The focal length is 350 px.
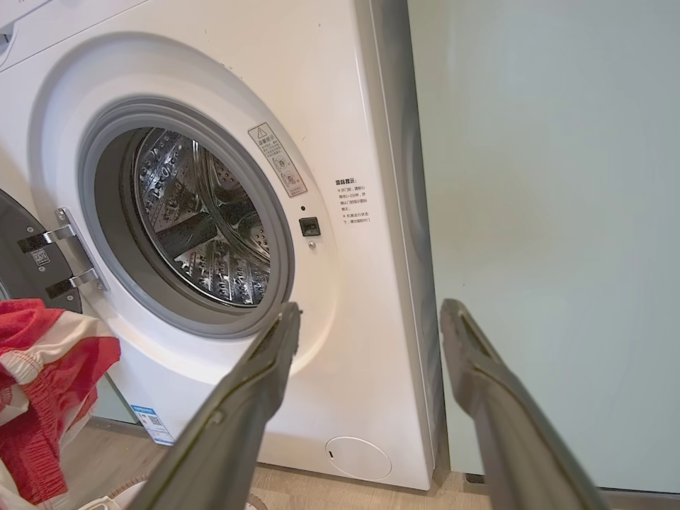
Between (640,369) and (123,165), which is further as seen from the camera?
(123,165)

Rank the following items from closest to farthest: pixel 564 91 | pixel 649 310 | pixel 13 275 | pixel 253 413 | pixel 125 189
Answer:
1. pixel 253 413
2. pixel 564 91
3. pixel 649 310
4. pixel 13 275
5. pixel 125 189

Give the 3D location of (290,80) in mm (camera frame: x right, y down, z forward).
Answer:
(-45, -160, 318)

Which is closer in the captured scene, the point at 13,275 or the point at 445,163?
the point at 445,163

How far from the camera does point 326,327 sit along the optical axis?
45.1 centimetres

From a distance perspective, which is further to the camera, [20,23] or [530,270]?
[20,23]

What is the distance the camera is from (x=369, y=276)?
15.08 inches

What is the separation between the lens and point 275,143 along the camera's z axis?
36.9 cm

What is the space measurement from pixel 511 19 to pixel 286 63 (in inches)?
7.48

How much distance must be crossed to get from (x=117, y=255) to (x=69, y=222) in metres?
0.08

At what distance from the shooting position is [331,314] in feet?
1.43

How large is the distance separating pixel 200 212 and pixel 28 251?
0.984 ft

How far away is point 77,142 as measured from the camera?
462mm

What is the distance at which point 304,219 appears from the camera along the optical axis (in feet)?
1.30

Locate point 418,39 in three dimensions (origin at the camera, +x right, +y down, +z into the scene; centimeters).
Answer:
(6.4, -17.7, 27.6)

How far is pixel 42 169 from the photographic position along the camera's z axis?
50.2cm

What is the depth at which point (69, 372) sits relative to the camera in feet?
0.85

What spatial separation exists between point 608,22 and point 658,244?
0.635ft

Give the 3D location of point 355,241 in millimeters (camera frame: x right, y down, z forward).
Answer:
(17, -13, 368)

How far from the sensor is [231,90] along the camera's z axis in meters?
0.36

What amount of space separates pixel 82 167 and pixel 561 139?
1.865ft

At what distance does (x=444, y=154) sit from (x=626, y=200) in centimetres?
16.3

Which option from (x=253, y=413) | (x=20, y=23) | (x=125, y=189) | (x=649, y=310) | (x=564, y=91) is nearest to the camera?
(x=253, y=413)
